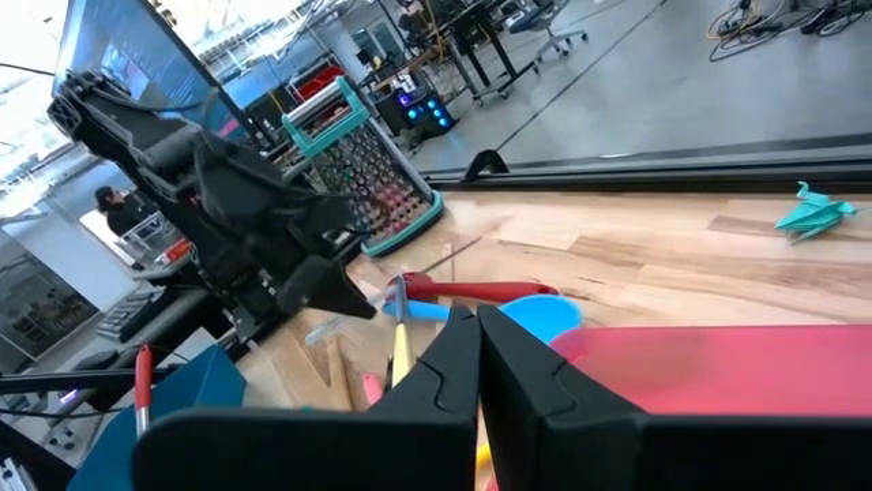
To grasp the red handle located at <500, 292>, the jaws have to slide right.
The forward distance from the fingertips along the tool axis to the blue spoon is 222 mm.
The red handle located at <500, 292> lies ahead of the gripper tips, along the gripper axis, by 289 mm.
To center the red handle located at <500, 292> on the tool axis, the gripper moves 51 mm right and 136 mm down.
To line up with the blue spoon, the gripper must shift right.
